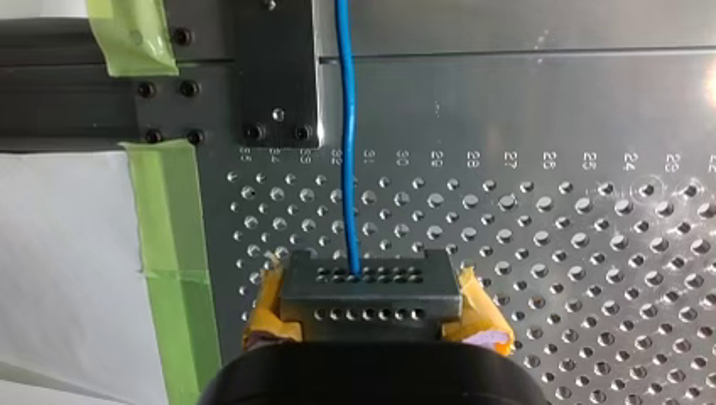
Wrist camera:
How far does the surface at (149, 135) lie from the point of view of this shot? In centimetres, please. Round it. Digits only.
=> 33
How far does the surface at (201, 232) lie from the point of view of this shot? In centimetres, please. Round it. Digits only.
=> 34
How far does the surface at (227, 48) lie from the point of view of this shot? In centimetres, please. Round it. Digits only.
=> 30
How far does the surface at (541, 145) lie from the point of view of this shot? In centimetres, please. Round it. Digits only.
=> 28
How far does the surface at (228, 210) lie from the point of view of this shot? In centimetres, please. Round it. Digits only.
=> 33
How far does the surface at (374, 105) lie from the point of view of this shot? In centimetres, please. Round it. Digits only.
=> 29
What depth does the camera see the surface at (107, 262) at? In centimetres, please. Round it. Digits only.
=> 37
